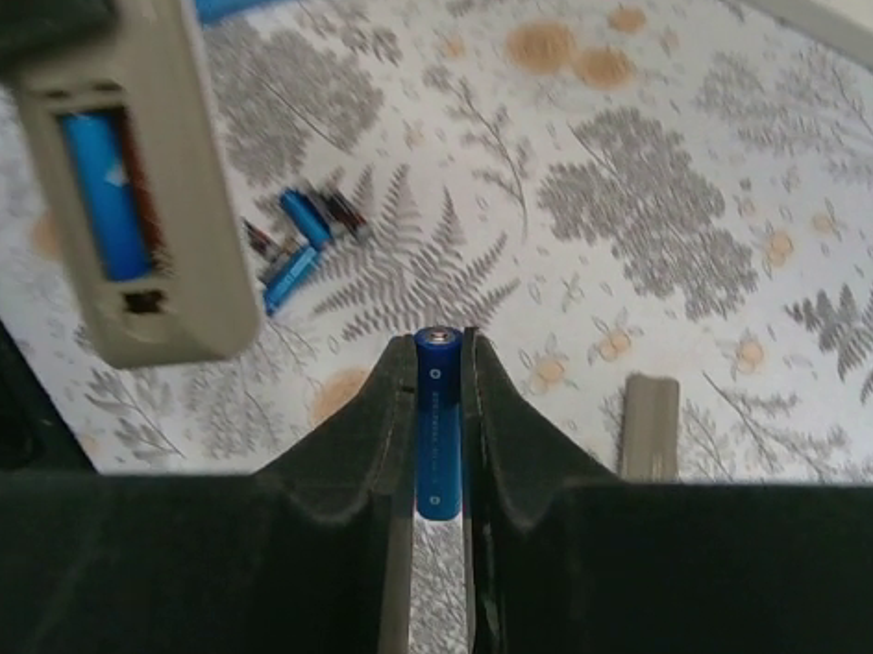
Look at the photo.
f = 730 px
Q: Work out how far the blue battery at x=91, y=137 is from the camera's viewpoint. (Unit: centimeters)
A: 17.4
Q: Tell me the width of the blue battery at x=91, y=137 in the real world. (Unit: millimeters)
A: 12
